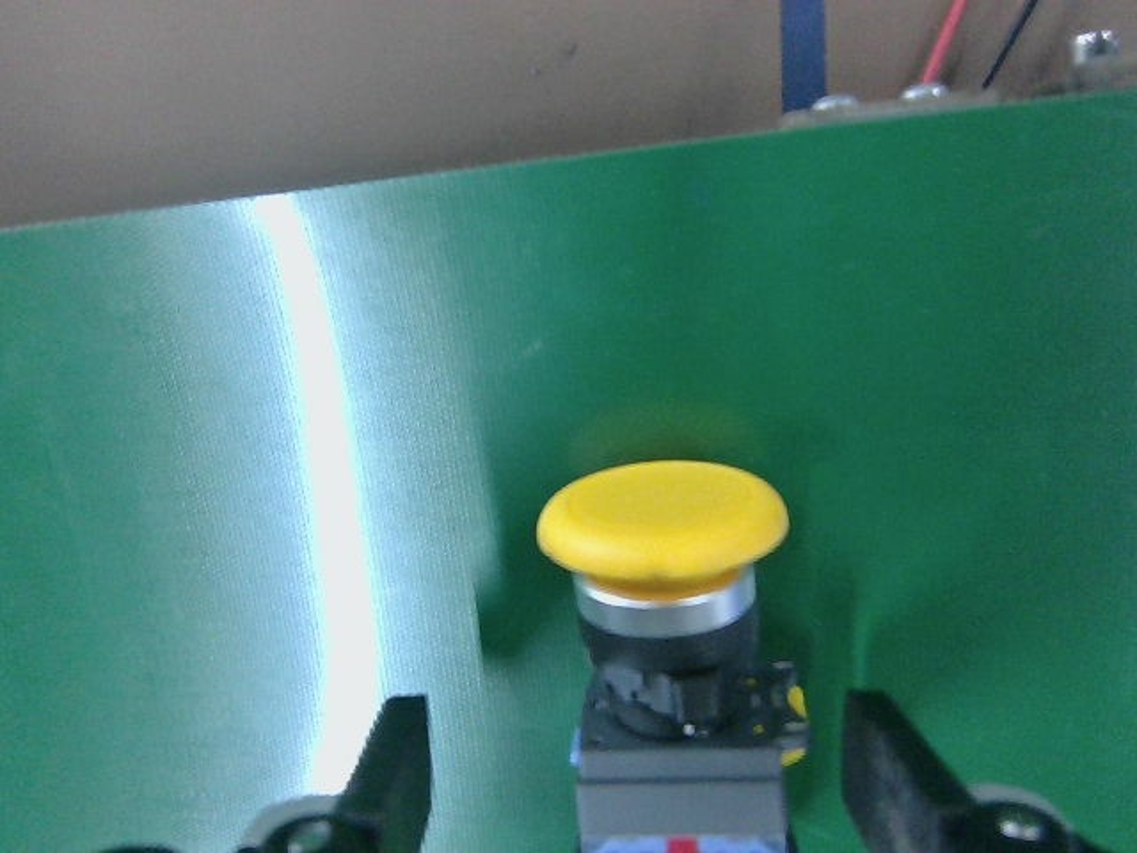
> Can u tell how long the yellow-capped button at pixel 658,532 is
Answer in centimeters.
4.2 cm
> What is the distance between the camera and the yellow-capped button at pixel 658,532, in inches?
5.2 in
